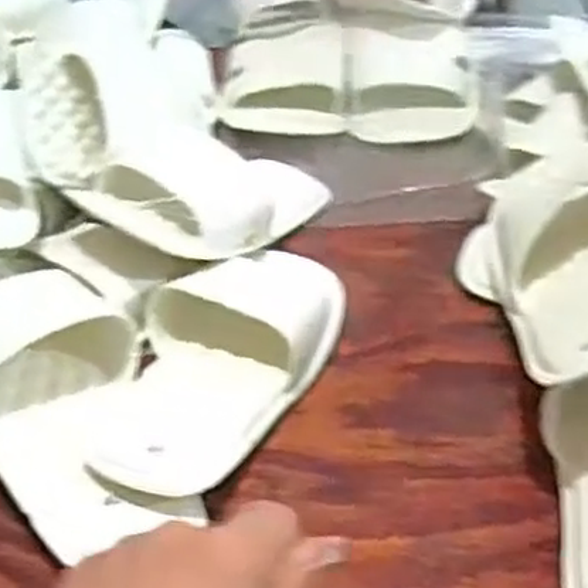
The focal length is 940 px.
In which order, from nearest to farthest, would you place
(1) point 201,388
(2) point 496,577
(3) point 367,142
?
(2) point 496,577 < (1) point 201,388 < (3) point 367,142

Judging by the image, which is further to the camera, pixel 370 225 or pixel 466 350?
pixel 370 225

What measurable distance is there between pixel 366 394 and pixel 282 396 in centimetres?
5.2

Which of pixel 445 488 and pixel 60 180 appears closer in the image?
pixel 445 488

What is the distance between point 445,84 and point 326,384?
1.275 ft

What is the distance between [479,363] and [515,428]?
0.06m

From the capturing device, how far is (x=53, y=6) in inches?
33.17

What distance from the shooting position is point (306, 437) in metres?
0.52

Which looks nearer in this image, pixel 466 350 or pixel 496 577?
pixel 496 577

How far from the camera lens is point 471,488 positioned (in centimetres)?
48.8

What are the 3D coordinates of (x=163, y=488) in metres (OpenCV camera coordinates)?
(-0.065, 0.096, 0.469)

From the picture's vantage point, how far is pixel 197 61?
2.832 feet

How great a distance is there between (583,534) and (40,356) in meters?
0.30

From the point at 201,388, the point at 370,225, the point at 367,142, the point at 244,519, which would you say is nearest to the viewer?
the point at 244,519

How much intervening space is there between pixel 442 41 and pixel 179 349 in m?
0.42

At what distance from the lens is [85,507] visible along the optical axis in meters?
0.46

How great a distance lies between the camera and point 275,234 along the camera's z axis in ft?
2.14

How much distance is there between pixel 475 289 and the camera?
0.61 m

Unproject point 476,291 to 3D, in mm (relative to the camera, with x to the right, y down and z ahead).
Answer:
(119, -2, 609)

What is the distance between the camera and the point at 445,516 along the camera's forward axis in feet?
1.56

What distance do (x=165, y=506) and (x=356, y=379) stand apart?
14.8cm

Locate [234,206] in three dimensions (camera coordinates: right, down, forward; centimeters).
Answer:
(-3.8, -5.7, 60.4)

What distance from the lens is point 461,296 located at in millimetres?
611
